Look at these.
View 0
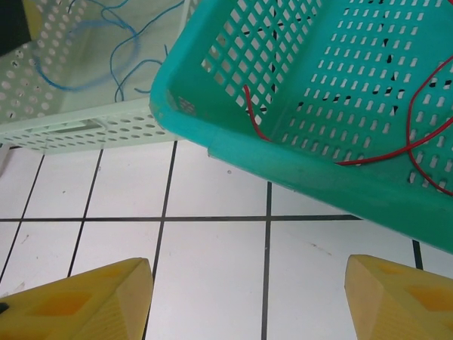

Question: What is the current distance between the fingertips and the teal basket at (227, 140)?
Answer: The separation between the fingertips and the teal basket at (227, 140) measures 0.071m.

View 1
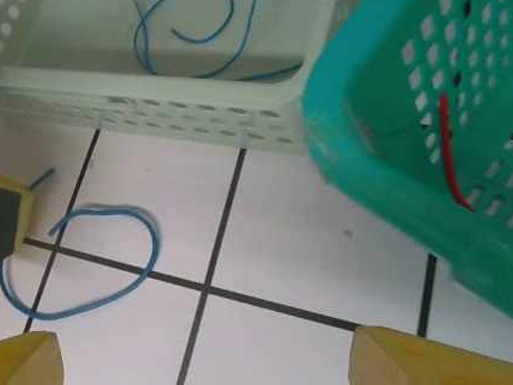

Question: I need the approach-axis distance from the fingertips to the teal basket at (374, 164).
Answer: In the pointing direction, the distance still to close between the jaws and the teal basket at (374, 164) is 0.046m.

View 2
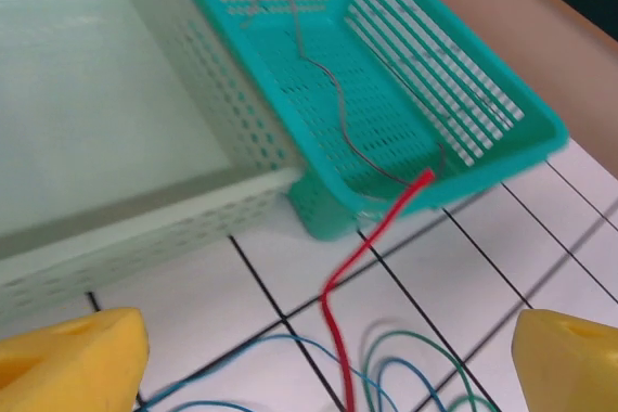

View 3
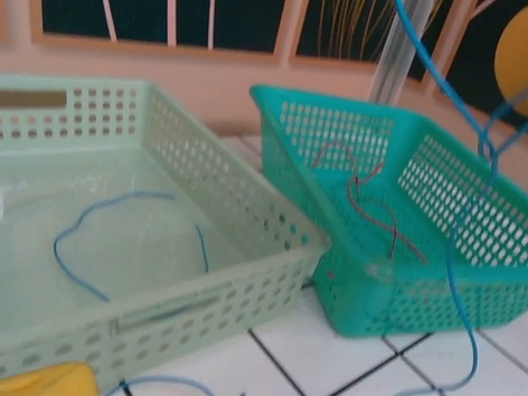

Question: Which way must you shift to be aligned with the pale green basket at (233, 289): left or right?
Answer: From the hand's current position, the pale green basket at (233, 289) is to the left.

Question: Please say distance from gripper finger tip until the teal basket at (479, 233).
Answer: Right now, the teal basket at (479, 233) is 0.445m from the gripper tips.

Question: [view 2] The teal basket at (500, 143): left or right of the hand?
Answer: To center on the teal basket at (500, 143), the arm must translate right.

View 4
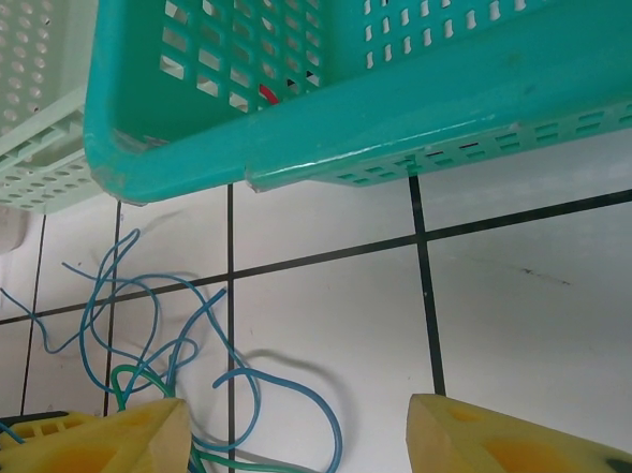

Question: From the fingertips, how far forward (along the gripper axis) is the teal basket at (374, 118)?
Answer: In the gripper's forward direction, the gap from the tips to the teal basket at (374, 118) measures 0.008m.

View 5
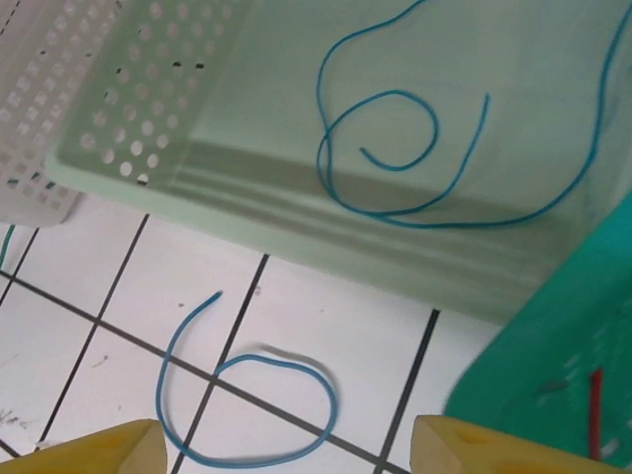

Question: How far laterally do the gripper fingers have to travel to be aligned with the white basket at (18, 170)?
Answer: For the fingers to line up with the white basket at (18, 170), the hand should shift 0.164m to the left.

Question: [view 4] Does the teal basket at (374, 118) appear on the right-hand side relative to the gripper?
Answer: Yes

